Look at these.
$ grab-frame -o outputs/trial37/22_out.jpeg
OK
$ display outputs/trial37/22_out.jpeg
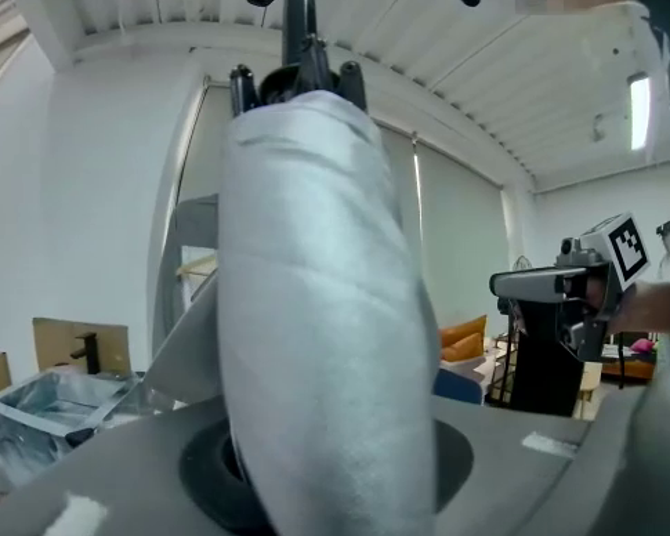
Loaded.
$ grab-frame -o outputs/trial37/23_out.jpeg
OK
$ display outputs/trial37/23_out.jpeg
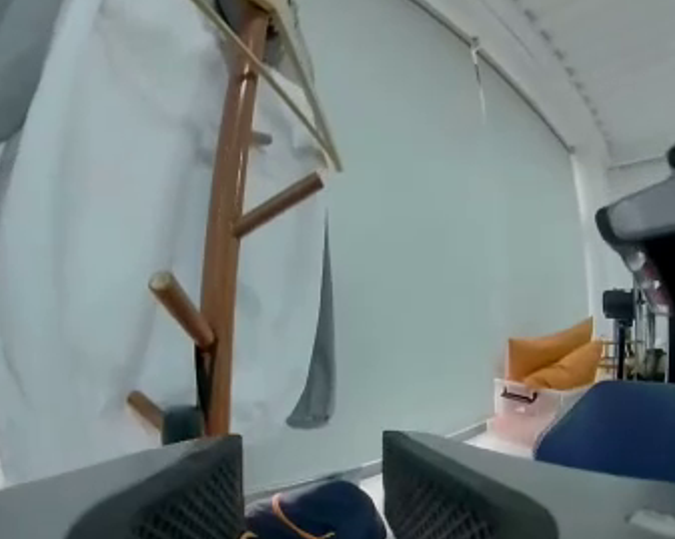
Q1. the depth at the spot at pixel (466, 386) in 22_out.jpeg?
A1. 71.0 centimetres.

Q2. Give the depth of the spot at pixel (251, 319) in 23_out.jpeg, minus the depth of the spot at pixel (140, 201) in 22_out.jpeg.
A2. -38.4 centimetres.

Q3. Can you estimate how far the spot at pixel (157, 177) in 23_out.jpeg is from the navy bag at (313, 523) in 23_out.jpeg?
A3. 75.5 centimetres.

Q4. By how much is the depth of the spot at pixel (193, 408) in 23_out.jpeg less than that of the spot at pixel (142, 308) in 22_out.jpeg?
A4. 47.8 centimetres.

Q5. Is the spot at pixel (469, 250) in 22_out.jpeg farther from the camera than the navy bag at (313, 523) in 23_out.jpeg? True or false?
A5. True.

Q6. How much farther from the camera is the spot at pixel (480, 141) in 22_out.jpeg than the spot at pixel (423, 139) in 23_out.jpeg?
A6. 80.7 centimetres.

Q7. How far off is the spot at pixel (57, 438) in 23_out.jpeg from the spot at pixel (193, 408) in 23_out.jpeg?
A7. 11.6 centimetres.

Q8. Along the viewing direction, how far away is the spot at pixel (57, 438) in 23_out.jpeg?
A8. 15.9 centimetres.

